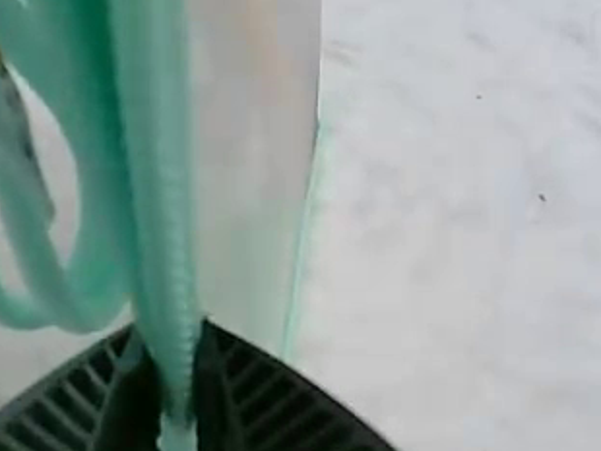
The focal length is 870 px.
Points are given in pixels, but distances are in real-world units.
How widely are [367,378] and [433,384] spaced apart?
1.5 centimetres

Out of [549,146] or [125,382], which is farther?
[549,146]

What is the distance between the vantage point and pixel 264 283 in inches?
8.31

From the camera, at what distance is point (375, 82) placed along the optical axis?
26.4 cm

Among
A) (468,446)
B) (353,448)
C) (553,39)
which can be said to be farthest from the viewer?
(553,39)

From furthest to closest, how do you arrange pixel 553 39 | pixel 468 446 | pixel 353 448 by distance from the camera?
1. pixel 553 39
2. pixel 468 446
3. pixel 353 448

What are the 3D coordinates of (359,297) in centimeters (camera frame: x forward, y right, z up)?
(22.2, 1.5, -1.8)

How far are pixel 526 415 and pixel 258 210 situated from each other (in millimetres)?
75

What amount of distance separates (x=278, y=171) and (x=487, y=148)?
2.45 inches

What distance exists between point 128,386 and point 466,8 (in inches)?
8.01

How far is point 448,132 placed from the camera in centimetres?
25.2

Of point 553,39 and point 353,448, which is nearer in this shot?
point 353,448

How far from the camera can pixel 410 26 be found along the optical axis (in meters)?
0.277

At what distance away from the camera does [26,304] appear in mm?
211

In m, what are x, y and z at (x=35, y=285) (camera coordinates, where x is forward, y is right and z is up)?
(0.207, -0.064, -0.015)

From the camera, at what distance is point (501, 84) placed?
10.34 inches

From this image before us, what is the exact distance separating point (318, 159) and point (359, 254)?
3.3 centimetres

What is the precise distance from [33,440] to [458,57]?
20.4 centimetres

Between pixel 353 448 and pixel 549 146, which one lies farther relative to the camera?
pixel 549 146

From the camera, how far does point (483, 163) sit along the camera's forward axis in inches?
9.69

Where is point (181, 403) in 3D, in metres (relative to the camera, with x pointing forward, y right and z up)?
(0.133, -0.018, -0.027)

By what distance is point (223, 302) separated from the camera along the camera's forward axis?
7.61 inches

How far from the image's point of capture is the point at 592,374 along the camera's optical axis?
20.8cm
